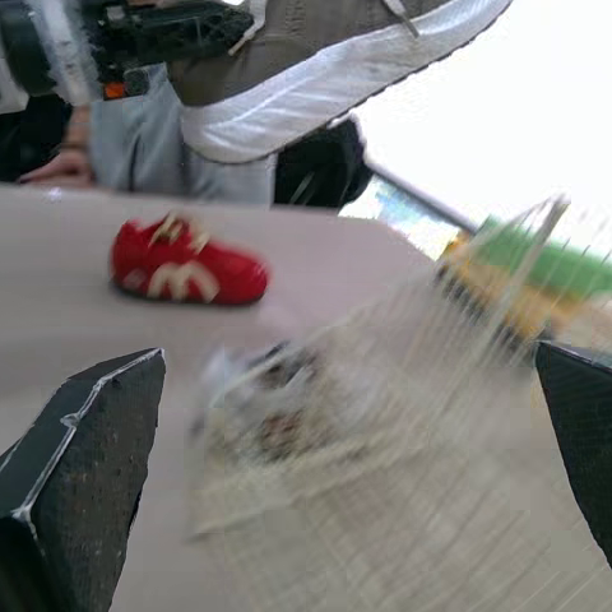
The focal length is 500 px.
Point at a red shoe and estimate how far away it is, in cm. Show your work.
Location: (166, 260)
Opposite edges: (111, 252), (265, 266)
Size in pixels = sqrt((265 - 111)^2 + (266 - 252)^2) = 155 px
True size: about 14.7 cm
Depth = focal length * true size / size in pixels = 500 * 14.7 / 155 = 47.4 cm
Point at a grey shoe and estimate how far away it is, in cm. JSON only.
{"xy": [313, 58], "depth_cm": 32.3}
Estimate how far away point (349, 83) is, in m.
0.328
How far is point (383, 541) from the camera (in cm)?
33.0
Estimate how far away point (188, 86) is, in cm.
32.7
